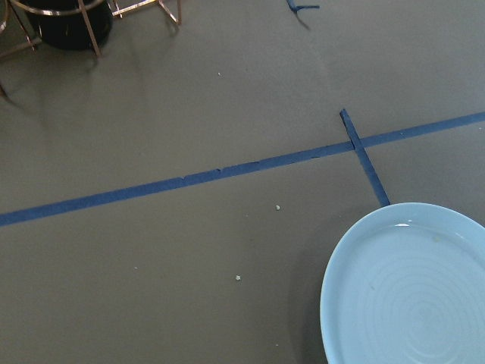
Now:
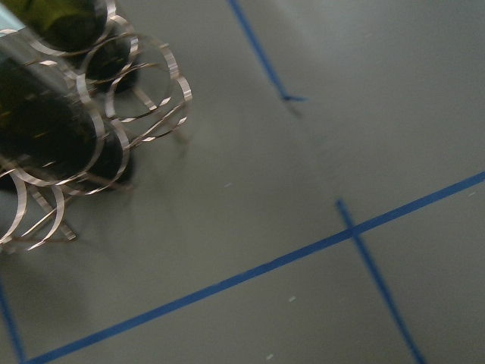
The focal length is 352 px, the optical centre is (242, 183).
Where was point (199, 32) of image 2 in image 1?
out of view
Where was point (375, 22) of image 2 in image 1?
out of view
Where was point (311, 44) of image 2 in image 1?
out of view
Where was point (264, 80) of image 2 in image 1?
out of view
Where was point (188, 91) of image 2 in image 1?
out of view
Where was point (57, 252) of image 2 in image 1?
out of view
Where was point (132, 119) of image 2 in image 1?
out of view
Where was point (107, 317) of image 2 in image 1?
out of view
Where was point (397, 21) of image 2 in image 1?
out of view
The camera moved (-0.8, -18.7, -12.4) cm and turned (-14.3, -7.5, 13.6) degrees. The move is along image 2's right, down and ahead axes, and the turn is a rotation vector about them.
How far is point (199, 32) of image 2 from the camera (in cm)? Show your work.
Same point in image 1: out of view, so can't triangulate
Depth ~ 44.0 cm
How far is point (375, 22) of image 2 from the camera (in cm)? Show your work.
Same point in image 1: out of view, so can't triangulate
Depth ~ 43.0 cm
